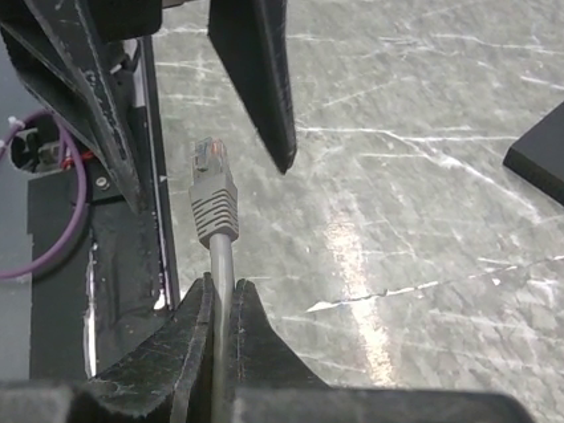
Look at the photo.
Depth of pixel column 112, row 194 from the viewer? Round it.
49 centimeters
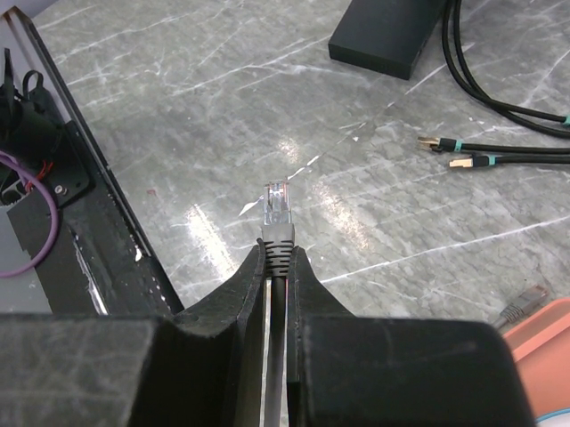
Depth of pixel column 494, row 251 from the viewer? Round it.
32 centimeters
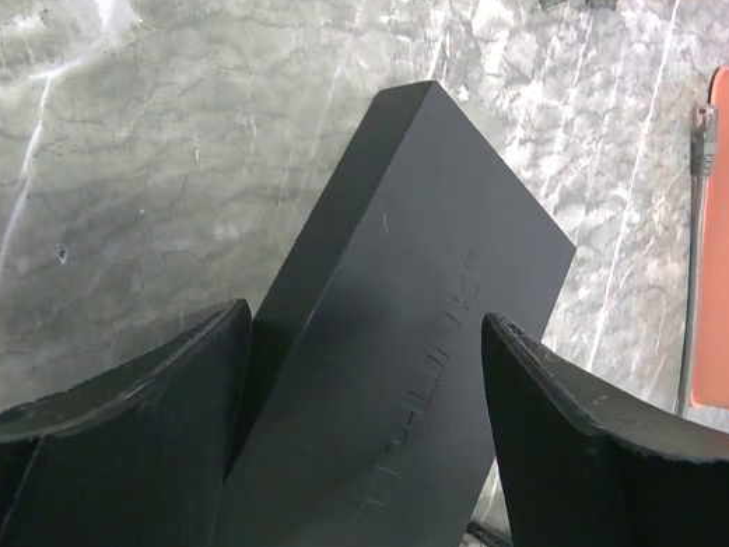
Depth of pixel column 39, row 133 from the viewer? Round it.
12 centimeters
